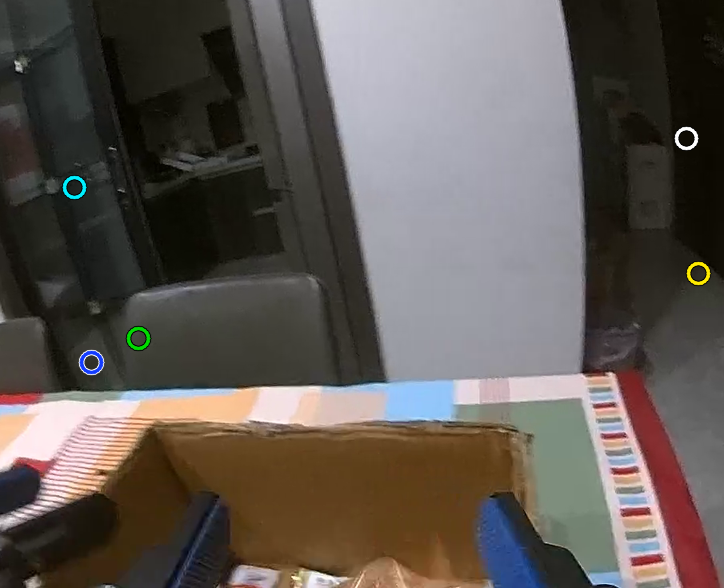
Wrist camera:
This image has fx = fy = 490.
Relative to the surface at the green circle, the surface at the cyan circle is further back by 0.82 m.
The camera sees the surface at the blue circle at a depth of 1.87 m.
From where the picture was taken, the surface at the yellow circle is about 2.31 m away.
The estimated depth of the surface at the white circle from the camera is 2.46 m.
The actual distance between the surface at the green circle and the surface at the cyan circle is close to 1.16 m.
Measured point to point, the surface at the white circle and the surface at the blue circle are 3.43 m apart.
